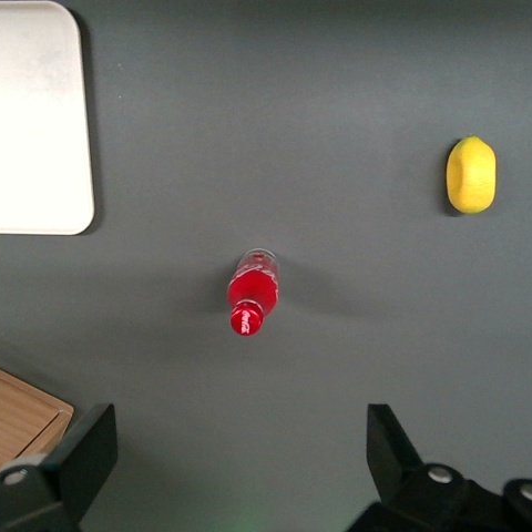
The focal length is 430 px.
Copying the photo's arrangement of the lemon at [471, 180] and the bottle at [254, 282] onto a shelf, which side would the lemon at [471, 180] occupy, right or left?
right

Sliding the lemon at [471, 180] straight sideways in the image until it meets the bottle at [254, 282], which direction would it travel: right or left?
left

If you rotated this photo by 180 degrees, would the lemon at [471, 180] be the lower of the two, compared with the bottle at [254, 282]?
yes

